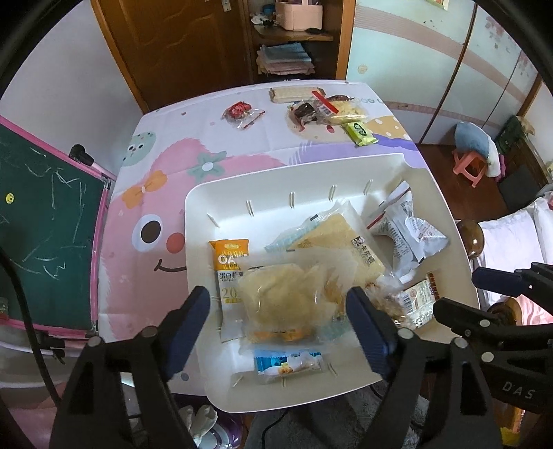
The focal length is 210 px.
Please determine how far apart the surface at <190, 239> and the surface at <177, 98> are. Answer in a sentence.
The vector from the surface at <190, 239> to the surface at <177, 98> has a length of 1.554 meters.

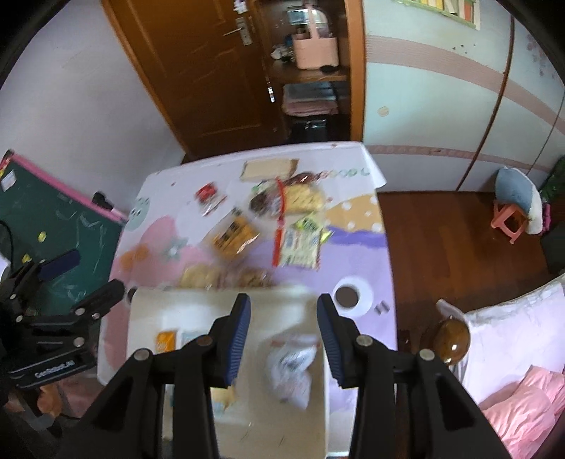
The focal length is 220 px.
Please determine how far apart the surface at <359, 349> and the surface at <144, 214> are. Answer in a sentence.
The vector from the surface at <359, 349> to the surface at <144, 214> has a length of 0.613 meters.

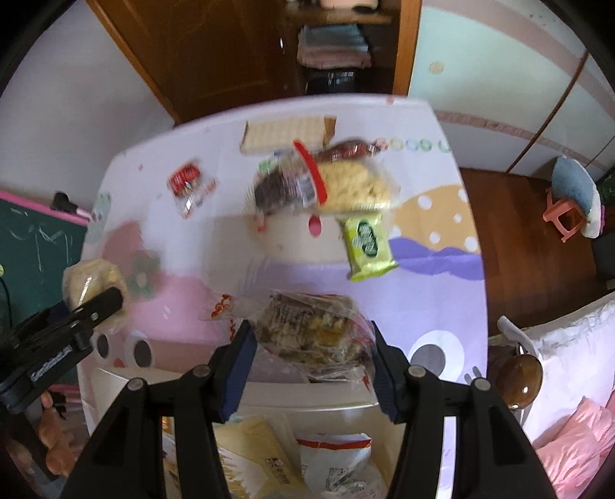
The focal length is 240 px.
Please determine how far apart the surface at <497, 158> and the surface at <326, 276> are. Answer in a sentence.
The vector from the surface at <497, 158> to the surface at <326, 276> has a length of 1.228 meters.

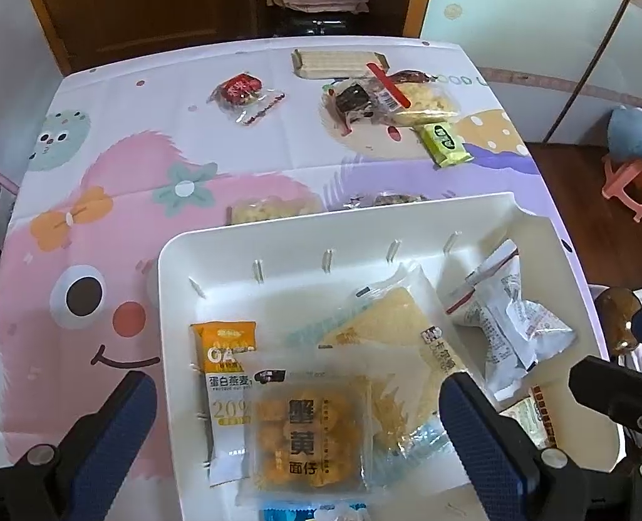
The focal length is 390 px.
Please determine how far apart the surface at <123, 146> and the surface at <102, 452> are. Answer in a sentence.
The vector from the surface at <123, 146> to the surface at <102, 452> has a length of 0.422 meters.

